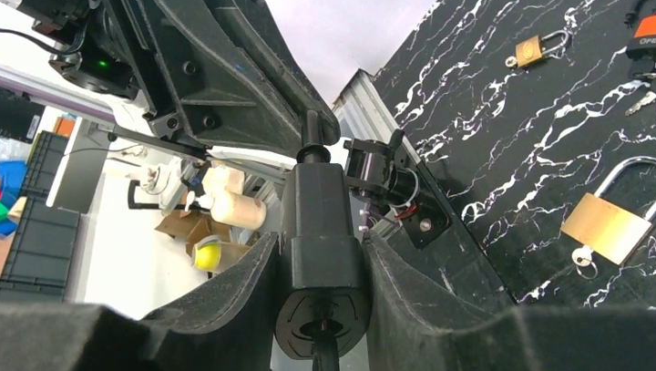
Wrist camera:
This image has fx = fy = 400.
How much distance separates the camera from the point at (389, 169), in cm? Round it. 56 centimetres, roughly.
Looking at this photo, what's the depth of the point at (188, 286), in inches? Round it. 101 inches, roughly.
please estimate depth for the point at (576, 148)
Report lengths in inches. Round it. About 18 inches.
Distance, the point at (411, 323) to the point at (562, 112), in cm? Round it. Estimated: 51 centimetres.
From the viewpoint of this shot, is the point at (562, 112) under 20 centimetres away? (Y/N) N.
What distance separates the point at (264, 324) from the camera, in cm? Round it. About 11 centimetres from the camera.
